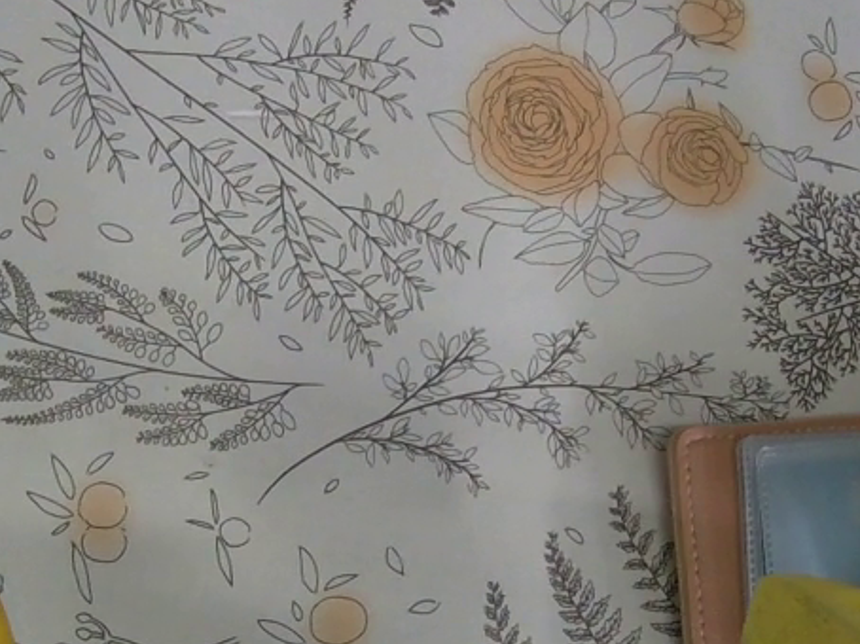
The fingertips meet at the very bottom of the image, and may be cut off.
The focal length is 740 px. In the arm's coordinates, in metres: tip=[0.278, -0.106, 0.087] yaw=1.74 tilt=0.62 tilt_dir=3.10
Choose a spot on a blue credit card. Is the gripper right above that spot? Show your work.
Blue credit card: pixel (859, 510)
Going straight down, the gripper lands at: (327, 555)
Error right in the image ≈ 0.123 m
Error up in the image ≈ 0.007 m
Image right, in the arm's axes = (cos(yaw), sin(yaw)) = (cos(1.74), sin(1.74)) = (-0.168, 0.986)
Image up, in the arm's axes = (-sin(yaw), cos(yaw)) = (-0.986, -0.168)
Move = error right × image right + error up × image up = 0.123 × (-0.168, 0.986) + 0.007 × (-0.986, -0.168) = (-0.028, 0.120) m
New position = tip + move = (0.278, -0.106) + (-0.028, 0.120) = (0.250, 0.014) m
Length of the move = √((-0.028)² + 0.120²) = 0.123 m
Lined up (within 0.02 m)? 0.123 ≥ 0.02, so no
